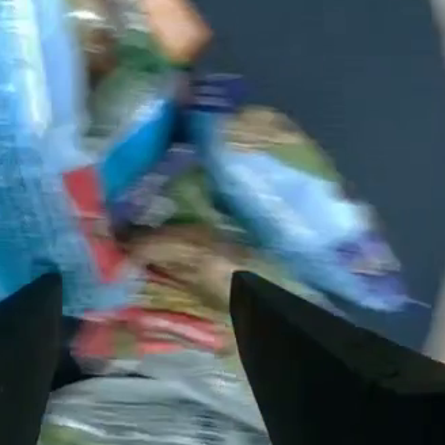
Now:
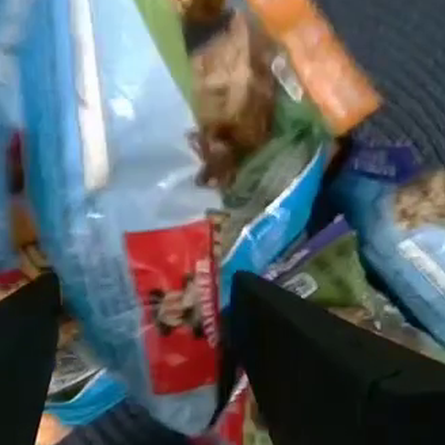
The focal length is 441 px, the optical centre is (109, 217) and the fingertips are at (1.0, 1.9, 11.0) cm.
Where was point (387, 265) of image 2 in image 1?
[225, 187]
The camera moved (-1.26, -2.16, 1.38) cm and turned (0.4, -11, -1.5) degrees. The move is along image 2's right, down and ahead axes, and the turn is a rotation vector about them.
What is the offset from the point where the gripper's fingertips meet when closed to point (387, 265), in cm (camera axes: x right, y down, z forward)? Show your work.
Match in image 1: (225, 187)
Lens distortion: small
Without the rotation = (225, 187) rotated by (-0.4, 11, 1.5) degrees = (322, 192)
Shift in y = 192 - 265 = -73 px
Pixels from centre = 192 - 217 = -25 px
Depth = (focal length * move down - pixels from centre * move ahead) / shift = (441 * (-2.16) - (-25) * 1.38) / (-73) = (-952.56 - (-34.5)) / (-73) = -918.06 / (-73) = 12.6 cm
Right of the camera = (x - centre x) * depth / focal length = (387 - 109) * 12.6 / 441 = 7.9 cm
Down from the camera = (y - centre y) * depth / focal length = (265 - 217) * 12.6 / 441 = 1.4 cm
From the fingertips = (right, down, depth) - fingertips = (7.9, 1.4, 12.6) - (1.0, 1.9, 11.0) = (6.9, -0.5, 1.6) cm
Between the fingers? no
